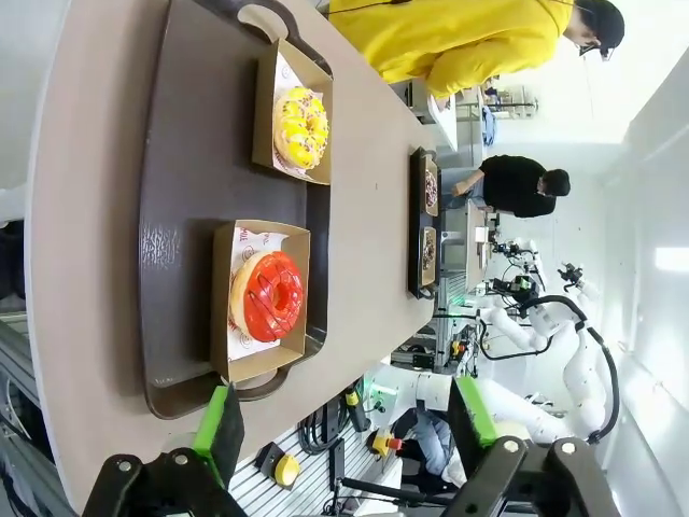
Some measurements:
**Given 3000 millimetres, is the surface at (384, 365) nearer the camera than that?**
yes

**Would the surface at (318, 138) be farther from the viewpoint than the surface at (575, 497)?**
yes

**Let me know the depth of the surface at (73, 107). Measure in mm.**
209 millimetres

**distance from the surface at (575, 497) to the surface at (73, 107) in mm?**
325 millimetres

**Tell me the distance between the surface at (441, 317) and the surface at (277, 161). Measure in mm.**
2302 millimetres

**Can you tell me which is farther away, the surface at (277, 161) or the surface at (419, 399)?**
the surface at (419, 399)

